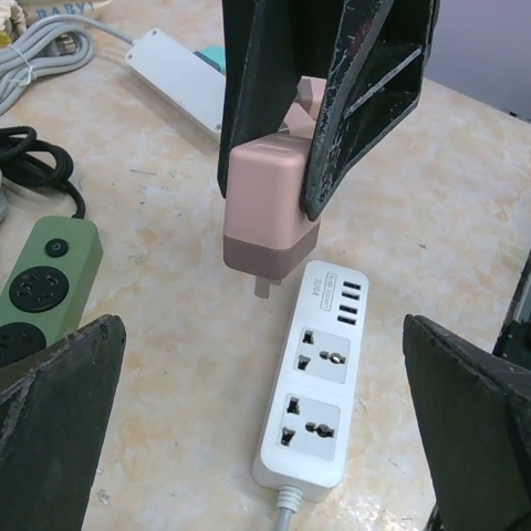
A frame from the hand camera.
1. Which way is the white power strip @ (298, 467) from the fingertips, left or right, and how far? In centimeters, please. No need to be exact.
2 cm to the right
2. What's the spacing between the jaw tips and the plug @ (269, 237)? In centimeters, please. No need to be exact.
approximately 3 cm
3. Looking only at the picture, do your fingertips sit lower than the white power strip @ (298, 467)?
no
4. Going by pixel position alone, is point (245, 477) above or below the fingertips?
below
